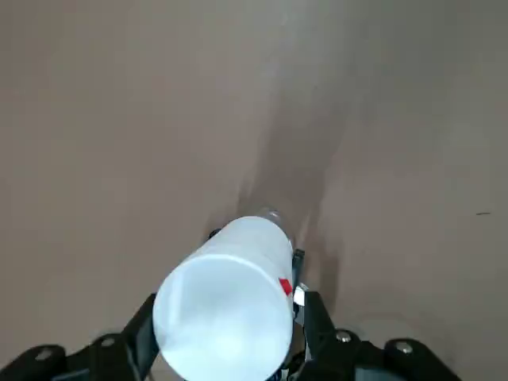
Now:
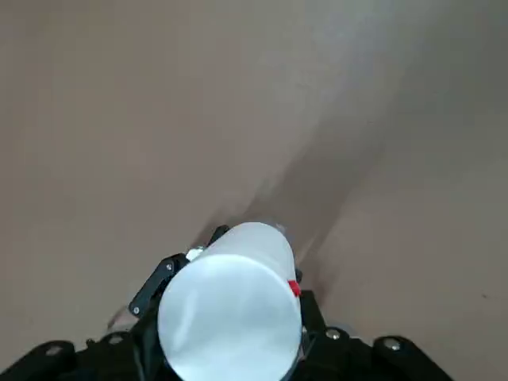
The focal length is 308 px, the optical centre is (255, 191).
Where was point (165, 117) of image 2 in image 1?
[134, 145]
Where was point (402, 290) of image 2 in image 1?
[410, 235]
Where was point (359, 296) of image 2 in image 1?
[371, 254]
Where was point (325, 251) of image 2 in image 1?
[324, 221]
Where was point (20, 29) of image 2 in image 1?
out of view
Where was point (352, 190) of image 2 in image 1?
[331, 155]
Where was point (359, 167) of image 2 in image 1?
[330, 130]
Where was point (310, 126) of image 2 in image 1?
[270, 107]
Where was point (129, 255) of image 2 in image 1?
[144, 284]
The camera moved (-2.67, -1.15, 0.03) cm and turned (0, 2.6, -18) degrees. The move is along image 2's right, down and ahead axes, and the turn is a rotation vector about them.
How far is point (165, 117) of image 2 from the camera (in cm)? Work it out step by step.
Match in image 1: (134, 145)
Lens distortion: small
Corrected for the turn = (134, 145) rotated by (0, -2.6, 18) degrees = (138, 106)
Parallax in x = 138 - 165 = -27 px
Pixels from centre = 138 - 255 = -117 px
Depth = (focal length · move right - pixels from centre · move ahead) / parallax = (308 · (-2.67) - (-117) · 0.03) / (-27) = (-822.36 - (-3.51)) / (-27) = -818.85 / (-27) = 30.3 cm
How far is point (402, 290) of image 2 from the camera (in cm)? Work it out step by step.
Match in image 1: (410, 235)
Lens distortion: small
Corrected for the turn = (410, 235) rotated by (0, -2.6, 18) degrees = (373, 277)
Parallax in x = 373 - 402 = -29 px
Pixels from centre = 373 - 255 = 118 px
Depth = (focal length · move right - pixels from centre · move ahead) / parallax = (308 · (-2.67) - 118 · 0.03) / (-29) = (-822.36 - 3.54) / (-29) = -825.9 / (-29) = 28.5 cm
